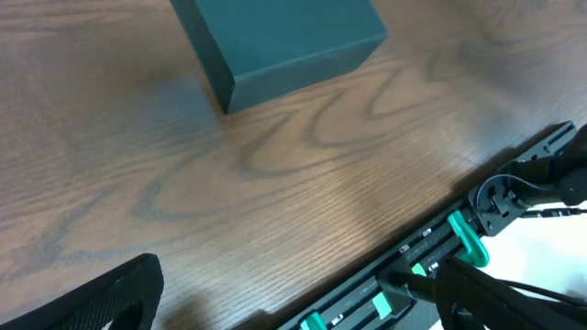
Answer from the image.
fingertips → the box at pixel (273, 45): 24.9 centimeters
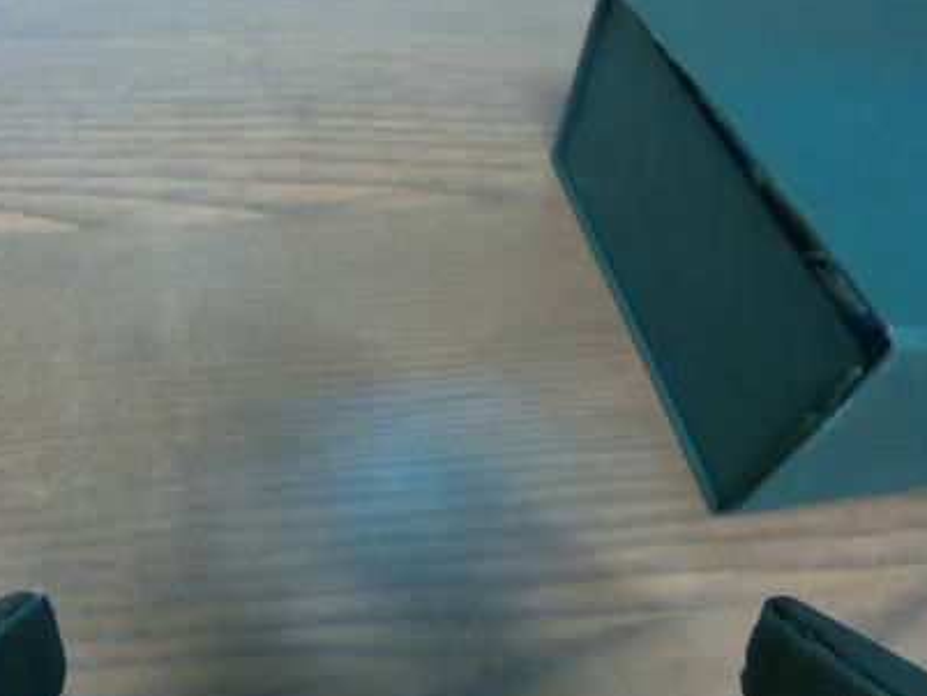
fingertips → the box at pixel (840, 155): 18.8 centimeters
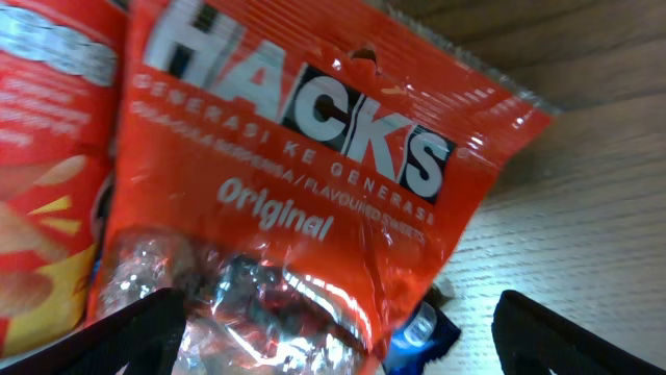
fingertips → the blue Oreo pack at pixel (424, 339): 4.6 centimeters
